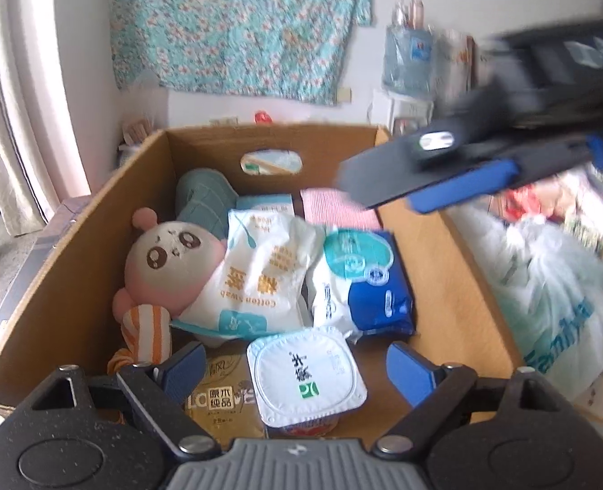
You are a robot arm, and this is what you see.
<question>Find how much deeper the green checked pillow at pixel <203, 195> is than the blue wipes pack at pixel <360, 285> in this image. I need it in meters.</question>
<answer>How much farther the green checked pillow at pixel <203, 195> is than the blue wipes pack at pixel <360, 285> from the camera: 0.094 m.</answer>
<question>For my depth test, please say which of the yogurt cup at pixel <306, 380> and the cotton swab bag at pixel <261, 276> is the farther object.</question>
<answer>In this photo, of the yogurt cup at pixel <306, 380> and the cotton swab bag at pixel <261, 276>, the more distant one is the cotton swab bag.</answer>
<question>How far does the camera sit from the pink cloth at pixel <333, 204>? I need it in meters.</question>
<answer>The pink cloth at pixel <333, 204> has a depth from the camera of 0.403 m.</answer>
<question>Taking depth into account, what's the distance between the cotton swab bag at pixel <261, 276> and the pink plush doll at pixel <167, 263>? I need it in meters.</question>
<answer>The actual distance between the cotton swab bag at pixel <261, 276> and the pink plush doll at pixel <167, 263> is close to 0.081 m.</answer>
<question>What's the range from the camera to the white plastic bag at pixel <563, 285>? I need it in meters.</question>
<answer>The white plastic bag at pixel <563, 285> sits 0.212 m from the camera.</answer>
